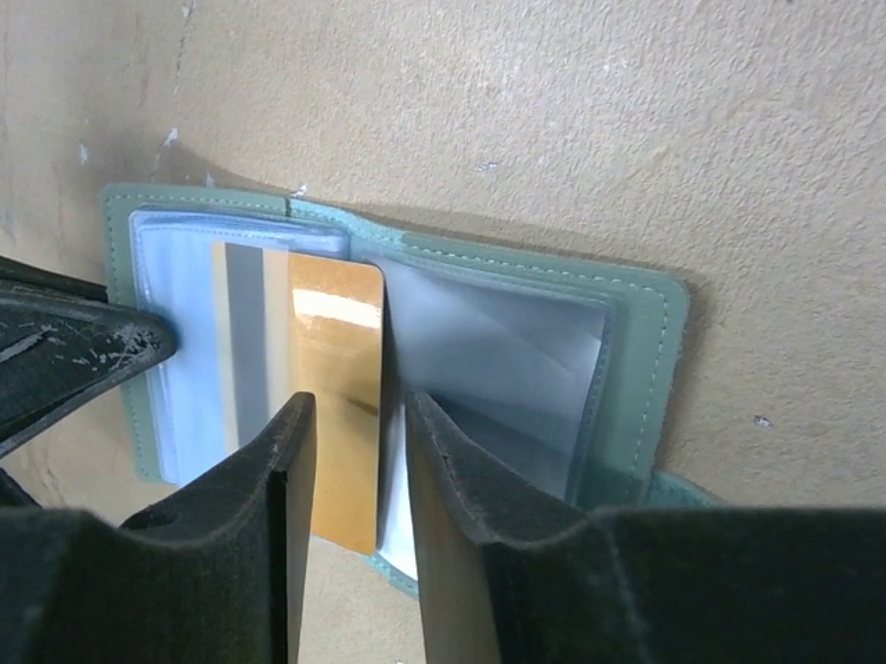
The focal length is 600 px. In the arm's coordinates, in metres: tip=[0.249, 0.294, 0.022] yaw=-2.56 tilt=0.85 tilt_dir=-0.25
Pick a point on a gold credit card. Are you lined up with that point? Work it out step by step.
Gold credit card: pixel (337, 346)
Spot straight below the gripper: (368, 399)
Error right in the picture ≈ -0.008 m
Error up in the picture ≈ 0.013 m
Picture right, in the arm's axes = (cos(yaw), sin(yaw)) = (cos(-2.56), sin(-2.56)) = (-0.836, -0.549)
Picture up, in the arm's axes = (-sin(yaw), cos(yaw)) = (0.549, -0.836)
Move = error right * picture right + error up * picture up = -0.008 * (-0.836, -0.549) + 0.013 * (0.549, -0.836) = (0.014, -0.006) m
Goal = tip + move = (0.249, 0.294) + (0.014, -0.006) = (0.263, 0.288) m
Distance to move = sqrt(0.014^2 + (-0.006)^2) = 0.015 m
Lined up (within 0.02 m)? 0.015 < 0.02, so yes
